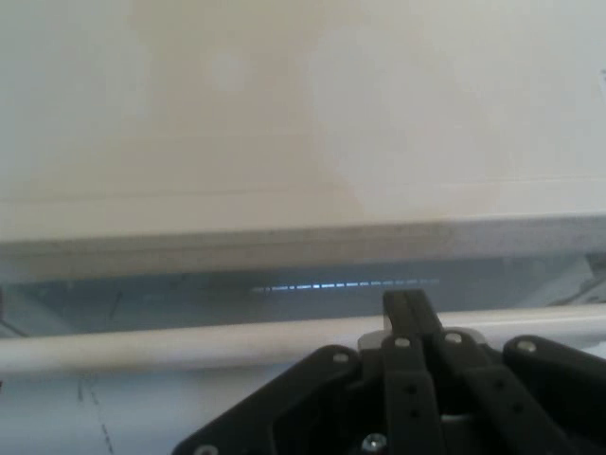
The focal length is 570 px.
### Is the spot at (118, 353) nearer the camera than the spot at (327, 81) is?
Yes

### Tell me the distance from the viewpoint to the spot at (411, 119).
0.298 m

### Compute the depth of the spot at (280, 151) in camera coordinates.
0.287 m

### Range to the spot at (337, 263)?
0.300 m

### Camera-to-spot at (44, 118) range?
0.286 m

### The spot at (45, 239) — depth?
0.266 m

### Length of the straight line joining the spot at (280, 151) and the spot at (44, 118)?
0.118 m

